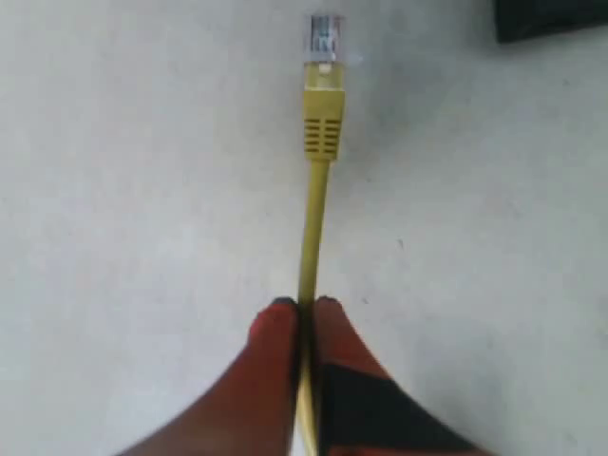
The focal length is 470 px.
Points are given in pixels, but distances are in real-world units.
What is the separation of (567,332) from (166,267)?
142 mm

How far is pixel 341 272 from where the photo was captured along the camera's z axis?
0.543 ft

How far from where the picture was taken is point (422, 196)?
0.530ft

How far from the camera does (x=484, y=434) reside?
169 mm

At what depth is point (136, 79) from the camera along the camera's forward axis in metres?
0.16

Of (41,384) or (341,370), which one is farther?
(41,384)

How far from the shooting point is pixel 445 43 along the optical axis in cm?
15.6

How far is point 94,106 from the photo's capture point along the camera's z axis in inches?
6.49

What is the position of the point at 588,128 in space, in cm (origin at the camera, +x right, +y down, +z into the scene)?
(9.5, -2.6, 15.6)

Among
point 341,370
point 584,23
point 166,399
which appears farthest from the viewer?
point 166,399

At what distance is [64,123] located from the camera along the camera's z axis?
6.53 inches

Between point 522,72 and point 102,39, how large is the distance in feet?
0.47

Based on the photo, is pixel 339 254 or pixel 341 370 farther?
pixel 339 254

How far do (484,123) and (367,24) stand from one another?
0.05 metres

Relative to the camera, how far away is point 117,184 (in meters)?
0.17

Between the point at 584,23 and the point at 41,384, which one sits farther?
the point at 41,384

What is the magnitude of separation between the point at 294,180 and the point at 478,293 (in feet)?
0.25

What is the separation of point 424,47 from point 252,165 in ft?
0.23

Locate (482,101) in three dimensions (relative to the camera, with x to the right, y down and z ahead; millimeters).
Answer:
(60, -35, 157)

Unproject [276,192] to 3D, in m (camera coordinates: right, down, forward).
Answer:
(-0.009, -0.005, 0.164)

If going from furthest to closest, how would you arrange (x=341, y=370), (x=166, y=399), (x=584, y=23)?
(x=166, y=399), (x=584, y=23), (x=341, y=370)

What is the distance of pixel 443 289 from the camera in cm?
16.5

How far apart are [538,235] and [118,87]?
153mm
